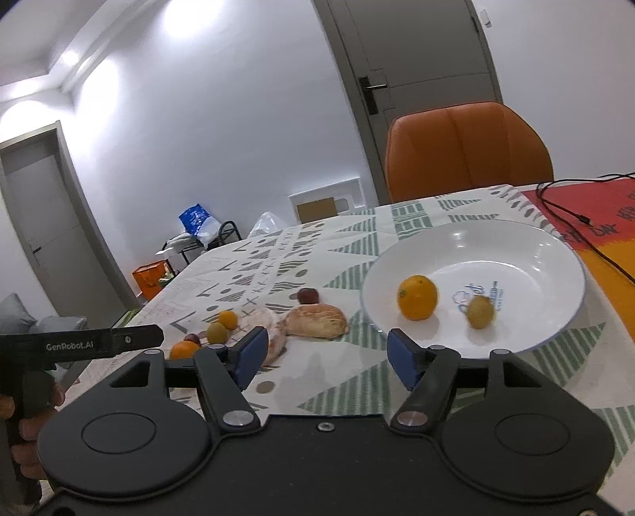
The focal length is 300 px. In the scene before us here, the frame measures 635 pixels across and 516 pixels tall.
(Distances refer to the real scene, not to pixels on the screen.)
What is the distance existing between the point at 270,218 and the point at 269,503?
1.821 meters

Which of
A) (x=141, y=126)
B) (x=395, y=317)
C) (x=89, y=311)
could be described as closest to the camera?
(x=395, y=317)

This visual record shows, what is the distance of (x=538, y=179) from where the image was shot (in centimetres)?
61.9

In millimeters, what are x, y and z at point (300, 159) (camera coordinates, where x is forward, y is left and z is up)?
(1753, 157, 630)

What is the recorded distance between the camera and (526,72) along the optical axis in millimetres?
907

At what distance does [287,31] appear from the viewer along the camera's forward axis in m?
1.358

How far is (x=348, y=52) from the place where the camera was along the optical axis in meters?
1.374

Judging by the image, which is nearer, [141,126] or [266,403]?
[266,403]

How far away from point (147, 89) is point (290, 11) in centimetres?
118.7

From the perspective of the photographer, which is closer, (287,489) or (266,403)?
(287,489)

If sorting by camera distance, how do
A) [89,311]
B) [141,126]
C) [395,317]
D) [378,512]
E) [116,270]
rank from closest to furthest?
[378,512], [395,317], [141,126], [89,311], [116,270]

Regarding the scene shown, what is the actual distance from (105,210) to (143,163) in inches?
29.74

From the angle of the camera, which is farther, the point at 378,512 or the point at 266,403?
the point at 266,403

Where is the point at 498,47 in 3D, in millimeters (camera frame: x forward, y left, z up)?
(1053, -908, 1130)

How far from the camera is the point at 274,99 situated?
1.587m

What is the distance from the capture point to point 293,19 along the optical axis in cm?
130.9

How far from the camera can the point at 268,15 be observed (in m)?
1.311

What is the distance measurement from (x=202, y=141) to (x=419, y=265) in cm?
194.9

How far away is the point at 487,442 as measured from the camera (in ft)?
0.145

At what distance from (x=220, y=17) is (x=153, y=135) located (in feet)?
3.298

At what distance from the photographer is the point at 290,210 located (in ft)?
6.307

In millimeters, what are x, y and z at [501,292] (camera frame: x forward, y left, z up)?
(246, -167, -29)

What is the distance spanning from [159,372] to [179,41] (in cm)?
228.1
